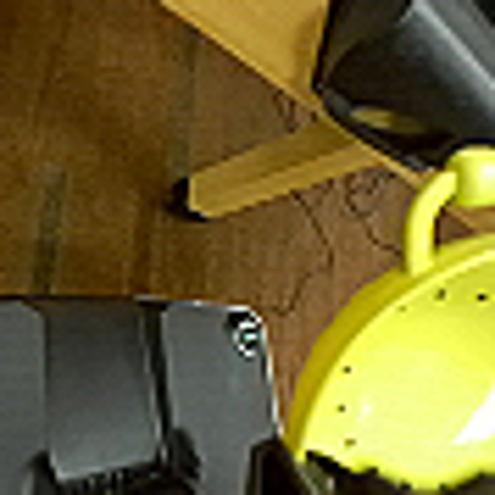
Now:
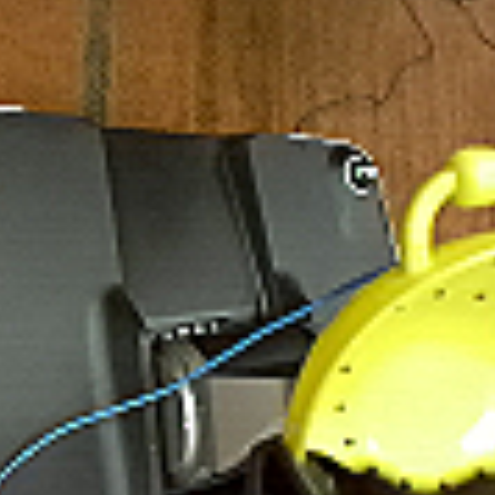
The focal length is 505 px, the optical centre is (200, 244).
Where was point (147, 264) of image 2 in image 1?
[69, 425]
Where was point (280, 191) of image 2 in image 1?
[183, 356]
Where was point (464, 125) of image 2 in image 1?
[348, 255]
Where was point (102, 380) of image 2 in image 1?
out of view
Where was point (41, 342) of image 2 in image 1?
out of view
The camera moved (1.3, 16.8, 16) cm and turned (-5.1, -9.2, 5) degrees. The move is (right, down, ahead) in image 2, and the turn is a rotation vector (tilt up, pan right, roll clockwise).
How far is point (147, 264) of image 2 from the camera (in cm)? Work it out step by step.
Same point in image 1: (69, 425)
Lens distortion: small
Without the rotation = (69, 425) rotated by (5.1, 9.2, -5) degrees = (168, 378)
Parallax in y = 378 − 264 = 114 px
Pixels from centre = 378 − 244 = 134 px
Depth = (focal length × move down − pixels from centre × move ahead) ÷ parallax = (505 × 16.8 − 134 × 16) ÷ 114 = (8484 − 2144) ÷ 114 = 6340 ÷ 114 = 55.6 cm
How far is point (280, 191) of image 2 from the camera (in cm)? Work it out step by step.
Same point in image 1: (183, 356)
Lens distortion: small
Without the rotation = (183, 356) rotated by (5.1, 9.2, -5) degrees = (272, 308)
Parallax in y = 308 − 191 = 117 px
Pixels from centre = 308 − 244 = 64 px
Depth = (focal length × move down − pixels from centre × move ahead) ÷ parallax = (505 × 16.8 − 64 × 16) ÷ 117 = (8484 − 1024) ÷ 117 = 7460 ÷ 117 = 63.8 cm
